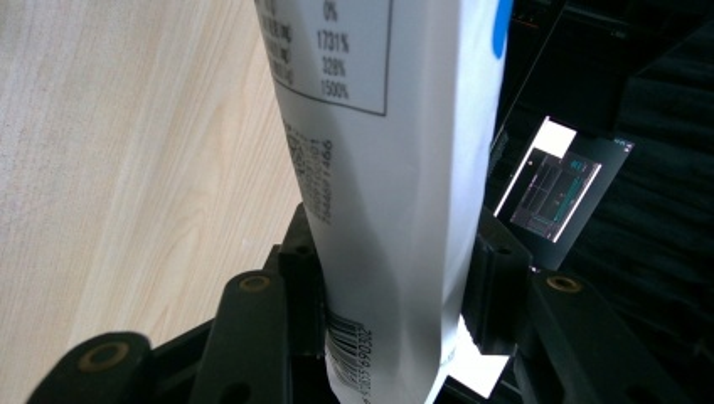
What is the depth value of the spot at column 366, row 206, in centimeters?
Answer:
6.4
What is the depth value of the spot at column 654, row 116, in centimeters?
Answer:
154.3
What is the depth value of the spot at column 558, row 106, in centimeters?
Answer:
137.0
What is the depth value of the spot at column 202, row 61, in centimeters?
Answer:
19.8
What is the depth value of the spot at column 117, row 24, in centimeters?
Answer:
15.2
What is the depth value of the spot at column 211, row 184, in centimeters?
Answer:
25.0
